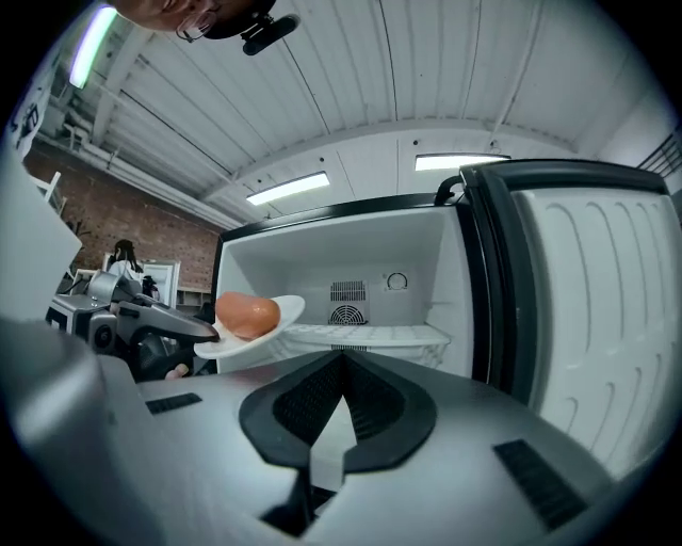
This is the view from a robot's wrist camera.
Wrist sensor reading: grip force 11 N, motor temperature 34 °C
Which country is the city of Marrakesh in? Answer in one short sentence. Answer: Marrakesh is in Morocco.
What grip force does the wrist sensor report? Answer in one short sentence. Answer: The grip force is 11 N.
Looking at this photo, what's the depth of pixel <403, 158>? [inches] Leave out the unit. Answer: 70.9
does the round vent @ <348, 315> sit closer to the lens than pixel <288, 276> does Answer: Yes
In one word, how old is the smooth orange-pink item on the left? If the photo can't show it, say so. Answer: Unknown
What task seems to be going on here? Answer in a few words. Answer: Putting food into a fridge
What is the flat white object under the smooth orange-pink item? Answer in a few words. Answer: A white plate
